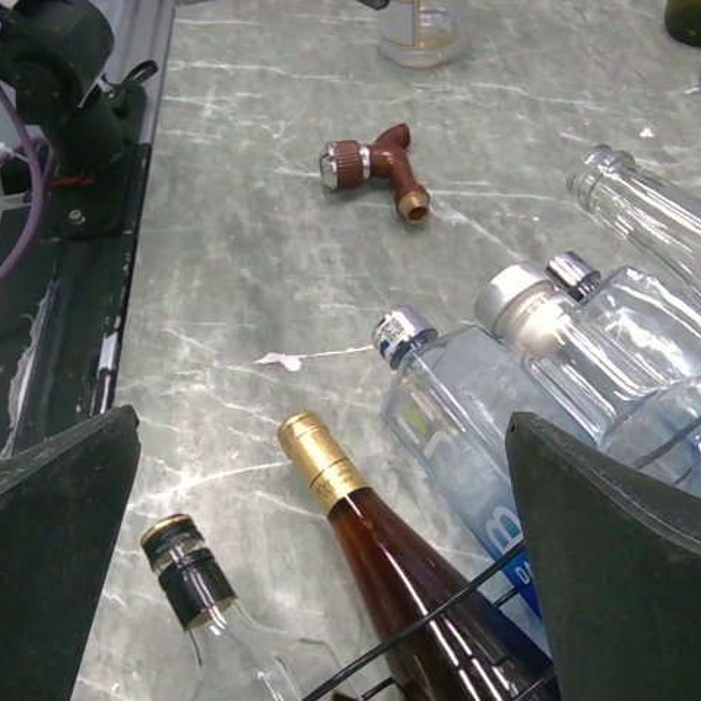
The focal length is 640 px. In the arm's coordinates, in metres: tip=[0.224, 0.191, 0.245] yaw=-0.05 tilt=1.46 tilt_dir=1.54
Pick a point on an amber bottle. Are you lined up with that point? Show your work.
Amber bottle: at (466, 660)
Spot straight below the gripper: (376, 602)
Offset right in the picture ≈ 0.040 m
Offset up in the picture ≈ -0.028 m
Picture right, in the arm's axes = (cos(yaw), sin(yaw)) = (cos(-0.05), sin(-0.05)) = (0.999, -0.050)
Picture up, in the arm's axes = (-sin(yaw), cos(yaw)) = (0.050, 0.999)
Move = offset right × picture right + offset up × picture up = 0.040 × (0.999, -0.050) + (-0.028) × (0.050, 0.999) = (0.039, -0.030) m
Target = tip + move = (0.224, 0.191) + (0.039, -0.030) = (0.263, 0.161) m
Length of the move = √(0.039² + (-0.030)²) = 0.049 m
Lined up (within 0.02 m)? 0.049 ≥ 0.02, so no
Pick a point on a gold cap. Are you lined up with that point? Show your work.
Gold cap: at (333, 478)
Spot straight below the gripper: (376, 602)
Offset right in the picture ≈ -0.021 m
Offset up in the picture ≈ 0.064 m
Picture right, in the arm's axes = (cos(yaw), sin(yaw)) = (cos(-0.05), sin(-0.05)) = (0.999, -0.050)
Picture up, in the arm's axes = (-sin(yaw), cos(yaw)) = (0.050, 0.999)
Move = offset right × picture right + offset up × picture up = -0.021 × (0.999, -0.050) + 0.064 × (0.050, 0.999) = (-0.018, 0.065) m
Target = tip + move = (0.224, 0.191) + (-0.018, 0.065) = (0.206, 0.256) m
Length of the move = √((-0.018)² + 0.065²) = 0.067 m
Lined up (within 0.02 m)? 0.067 ≥ 0.02, so no
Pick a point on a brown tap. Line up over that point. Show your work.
Brown tap: at (355, 161)
Spot straight below the gripper: (376, 602)
Offset right in the picture ≈ -0.011 m
Offset up in the picture ≈ 0.337 m
Picture right, in the arm's axes = (cos(yaw), sin(yaw)) = (cos(-0.05), sin(-0.05)) = (0.999, -0.050)
Picture up, in the arm's axes = (-sin(yaw), cos(yaw)) = (0.050, 0.999)
Move = offset right × picture right + offset up × picture up = -0.011 × (0.999, -0.050) + 0.337 × (0.050, 0.999) = (0.006, 0.337) m
Target = tip + move = (0.224, 0.191) + (0.006, 0.337) = (0.230, 0.528) m
Length of the move = √(0.006² + 0.337²) = 0.337 m
Already lined up (within 0.02 m)? 0.337 ≥ 0.02, so no
